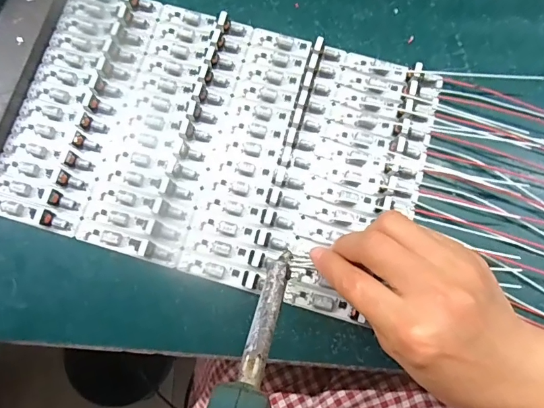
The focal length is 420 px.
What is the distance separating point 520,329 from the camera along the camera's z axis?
0.228 meters

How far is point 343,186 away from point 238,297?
107mm

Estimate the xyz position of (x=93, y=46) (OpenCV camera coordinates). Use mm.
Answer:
(-137, -121, 309)

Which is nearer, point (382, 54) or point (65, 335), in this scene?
point (65, 335)

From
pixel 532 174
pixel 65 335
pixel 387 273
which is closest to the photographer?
pixel 387 273

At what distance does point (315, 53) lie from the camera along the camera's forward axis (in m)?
0.308

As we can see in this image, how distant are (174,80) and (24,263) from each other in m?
0.168

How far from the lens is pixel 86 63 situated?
0.306 metres

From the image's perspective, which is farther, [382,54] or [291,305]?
[382,54]

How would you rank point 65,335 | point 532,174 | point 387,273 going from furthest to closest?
point 532,174, point 65,335, point 387,273

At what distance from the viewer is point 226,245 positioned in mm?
283

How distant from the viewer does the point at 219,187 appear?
0.296m

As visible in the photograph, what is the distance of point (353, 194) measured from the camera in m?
0.293

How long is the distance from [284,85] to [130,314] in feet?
0.653

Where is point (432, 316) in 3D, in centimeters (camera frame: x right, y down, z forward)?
(7.5, 5.3, 20.1)

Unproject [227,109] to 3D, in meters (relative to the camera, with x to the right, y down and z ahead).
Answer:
(-0.034, -0.071, 0.307)

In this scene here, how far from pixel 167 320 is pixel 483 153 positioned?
0.837 feet

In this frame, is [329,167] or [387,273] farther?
[329,167]

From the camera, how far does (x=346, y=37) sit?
0.325 metres

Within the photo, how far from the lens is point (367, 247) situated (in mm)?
233

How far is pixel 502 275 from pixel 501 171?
7.4 cm

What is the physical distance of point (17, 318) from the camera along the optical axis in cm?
27.1

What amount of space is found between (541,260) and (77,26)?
1.242 feet
